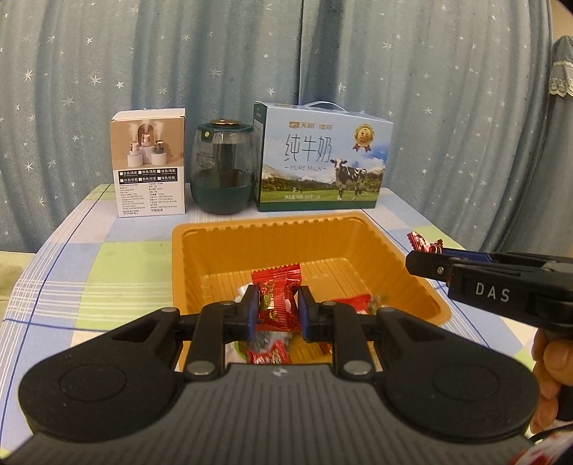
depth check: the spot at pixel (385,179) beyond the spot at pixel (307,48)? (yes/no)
Yes.
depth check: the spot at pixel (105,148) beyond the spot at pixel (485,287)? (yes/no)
Yes.
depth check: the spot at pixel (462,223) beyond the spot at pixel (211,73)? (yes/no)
Yes.
